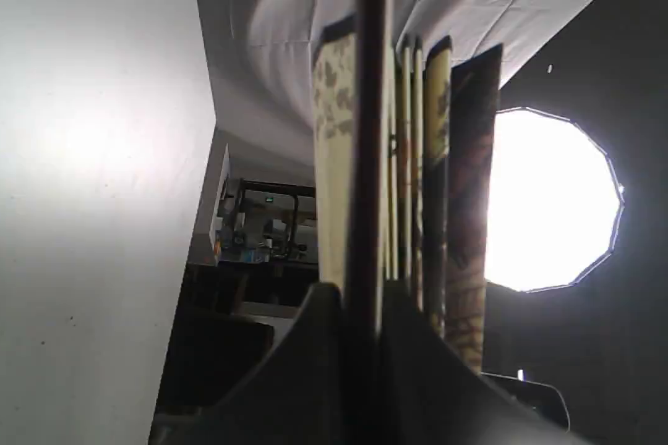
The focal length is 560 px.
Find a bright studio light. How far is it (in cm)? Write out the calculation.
Pixel: (554, 211)
Edges: (548, 288), (562, 119)
Size in pixels = √((562 - 548)² + (288 - 119)²) = 170 px
True size ≈ 87.3 cm
Distance = focal length × true size / size in pixels = 560 × 87.3 / 170 = 287.6 cm
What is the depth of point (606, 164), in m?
2.81
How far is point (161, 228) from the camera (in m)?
0.45
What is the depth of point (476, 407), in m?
0.07
